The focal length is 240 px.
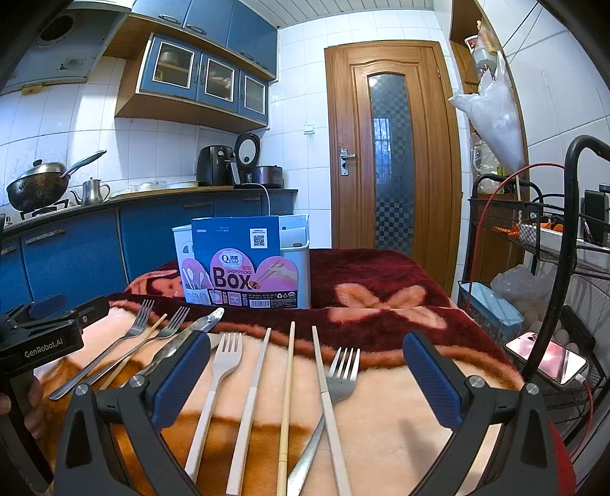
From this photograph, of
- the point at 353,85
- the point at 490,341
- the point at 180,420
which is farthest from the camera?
the point at 353,85

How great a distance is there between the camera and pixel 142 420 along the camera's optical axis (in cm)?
4.3

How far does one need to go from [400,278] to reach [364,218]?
3.820ft

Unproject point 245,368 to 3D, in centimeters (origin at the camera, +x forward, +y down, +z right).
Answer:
(18.0, 8.7, -5.1)

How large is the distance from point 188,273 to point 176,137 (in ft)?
4.519

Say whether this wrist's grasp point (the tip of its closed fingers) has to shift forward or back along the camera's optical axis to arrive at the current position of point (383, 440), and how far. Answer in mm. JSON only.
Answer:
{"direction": "back", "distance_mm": 23}

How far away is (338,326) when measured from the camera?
245mm

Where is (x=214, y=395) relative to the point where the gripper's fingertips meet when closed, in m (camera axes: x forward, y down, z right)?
(0.015, 0.059, -0.068)

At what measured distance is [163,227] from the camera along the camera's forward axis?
0.753 m

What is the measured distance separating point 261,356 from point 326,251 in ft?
1.326

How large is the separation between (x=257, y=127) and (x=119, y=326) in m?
1.759

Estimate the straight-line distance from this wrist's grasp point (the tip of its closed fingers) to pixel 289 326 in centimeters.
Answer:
12.4

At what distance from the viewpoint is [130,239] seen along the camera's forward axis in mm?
631

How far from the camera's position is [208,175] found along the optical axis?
118.4cm

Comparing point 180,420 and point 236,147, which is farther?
point 236,147

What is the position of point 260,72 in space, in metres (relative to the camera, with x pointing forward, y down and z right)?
(1.258, -1.410, -0.327)

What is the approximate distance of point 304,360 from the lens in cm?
19.1

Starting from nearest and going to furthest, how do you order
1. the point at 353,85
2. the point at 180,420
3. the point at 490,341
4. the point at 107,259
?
the point at 180,420 → the point at 490,341 → the point at 107,259 → the point at 353,85

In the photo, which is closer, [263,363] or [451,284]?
[263,363]

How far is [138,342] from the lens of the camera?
0.203m

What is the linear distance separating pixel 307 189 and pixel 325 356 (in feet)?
5.009

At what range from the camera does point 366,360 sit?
0.187 m

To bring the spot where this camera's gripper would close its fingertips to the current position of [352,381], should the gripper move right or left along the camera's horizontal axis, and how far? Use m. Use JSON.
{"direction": "right", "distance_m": 0.035}

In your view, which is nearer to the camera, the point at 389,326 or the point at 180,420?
the point at 180,420

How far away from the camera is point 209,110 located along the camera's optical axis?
1084mm

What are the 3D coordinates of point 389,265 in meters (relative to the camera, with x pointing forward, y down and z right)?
(0.437, 0.001, 0.164)

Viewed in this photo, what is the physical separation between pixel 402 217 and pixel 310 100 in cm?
105.9
